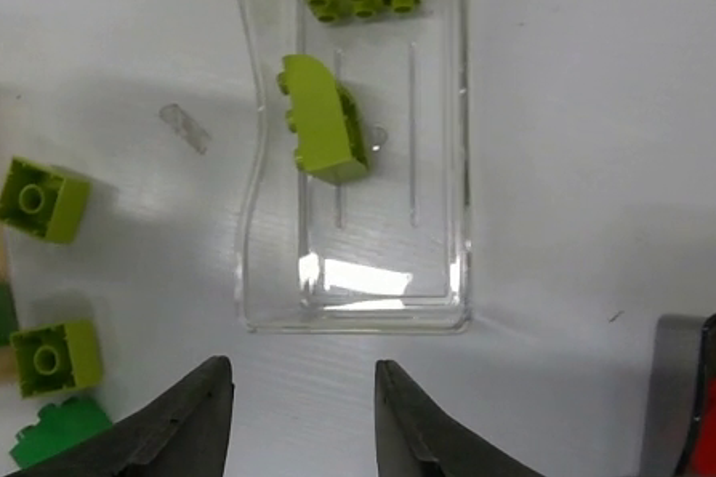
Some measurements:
### please estimate depth for the dark green lego at (66, 424)
28.0 cm

### Verify: width of the lime rounded brick at (42, 202) > 2 cm? Return a boolean.
True

### how far is the dark green lego at (66, 424) from the lime rounded brick at (42, 202) in real life
10.1 cm

